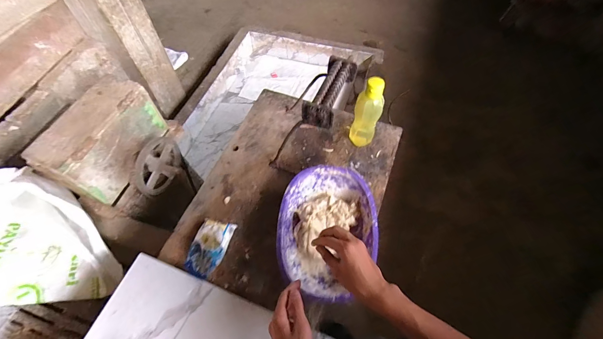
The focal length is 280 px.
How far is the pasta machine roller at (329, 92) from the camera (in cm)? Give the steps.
Edges: (343, 58), (311, 125)
Physical size: about 16.7 cm
Size in pixels = sqrt((343 - 311)^2 + (125 - 58)^2) = 74 px
Distance from the camera = focal length * physical size / size in pixels = 280 * 16.7 / 74 = 63.2 cm
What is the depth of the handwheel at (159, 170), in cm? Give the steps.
Edges: (176, 143), (137, 188)
Physical size: about 20.8 cm
Size in pixels = sqrt((176 - 137)^2 + (188 - 143)^2) = 60 px
Distance from the camera = focal length * physical size / size in pixels = 280 * 20.8 / 60 = 97.1 cm
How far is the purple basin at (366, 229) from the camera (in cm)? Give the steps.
Edges: (327, 165), (327, 301)
Physical size: about 32.2 cm
Size in pixels = 301 - 165 = 136 px
Distance from the camera = focal length * physical size / size in pixels = 280 * 32.2 / 136 = 66.3 cm
